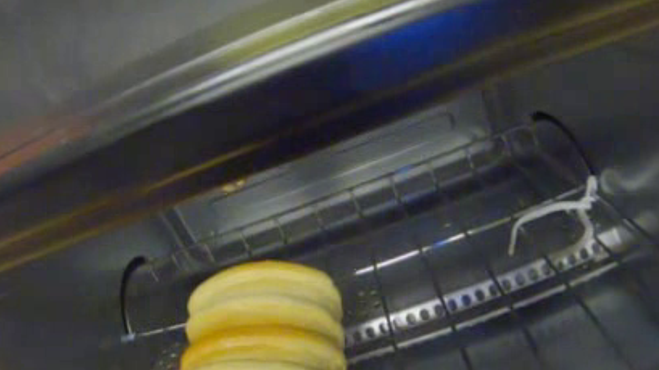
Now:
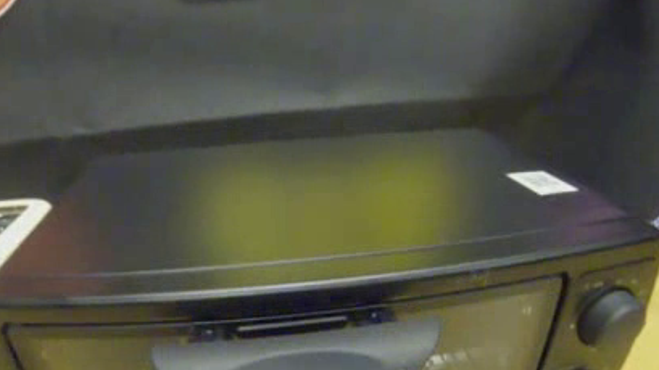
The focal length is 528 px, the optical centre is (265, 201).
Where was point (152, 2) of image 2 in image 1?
out of view
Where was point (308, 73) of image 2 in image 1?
out of view
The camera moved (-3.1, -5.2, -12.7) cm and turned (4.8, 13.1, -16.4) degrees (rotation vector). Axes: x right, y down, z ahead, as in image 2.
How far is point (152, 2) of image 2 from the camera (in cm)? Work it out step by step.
Match in image 1: out of view, so can't triangulate
Estimated depth ≈ 55.2 cm
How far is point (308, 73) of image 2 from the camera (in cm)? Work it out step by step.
Match in image 1: out of view, so can't triangulate
Estimated depth ≈ 58.0 cm
